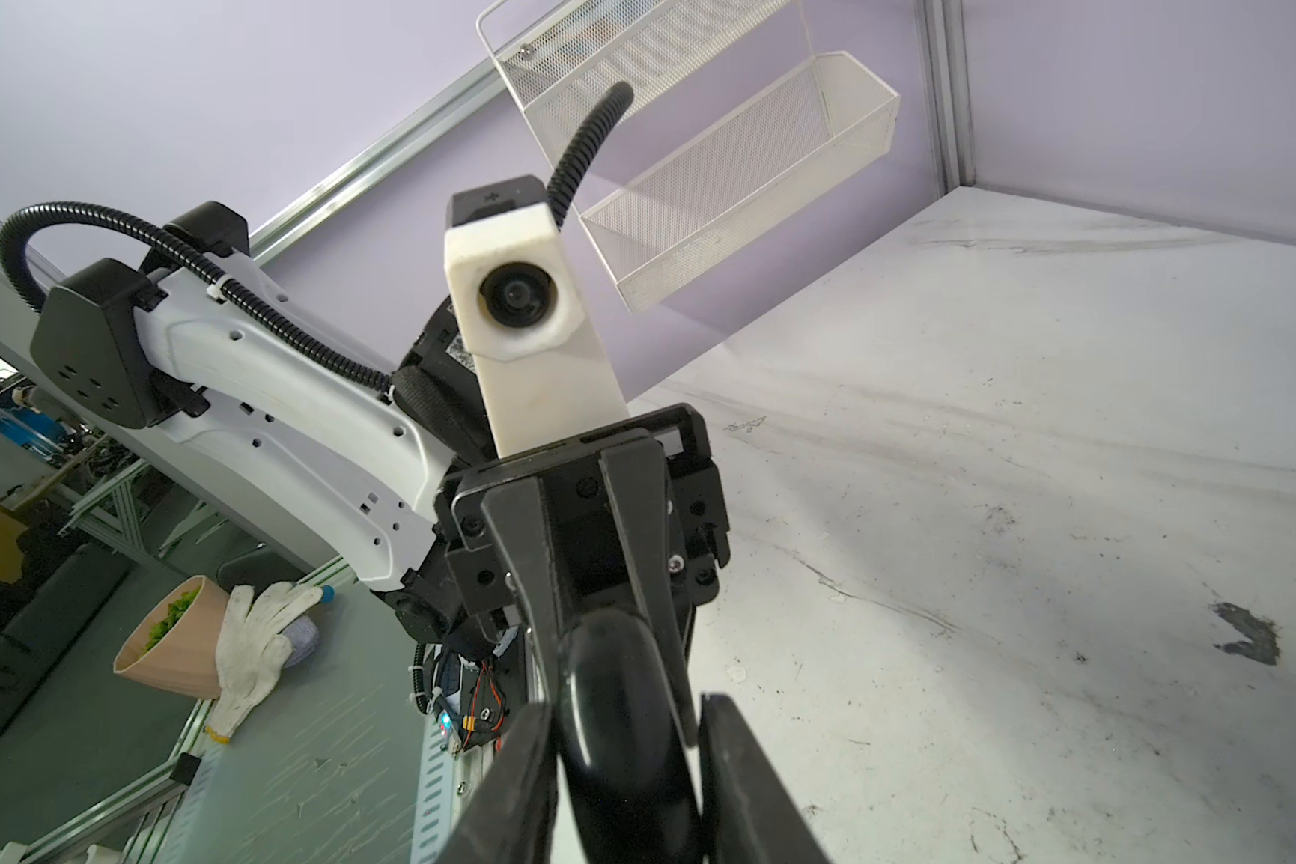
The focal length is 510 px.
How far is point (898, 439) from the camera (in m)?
0.45
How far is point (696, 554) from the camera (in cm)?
18.7
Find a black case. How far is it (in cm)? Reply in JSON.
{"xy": [627, 762], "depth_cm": 7.6}
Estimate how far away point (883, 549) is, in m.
0.39
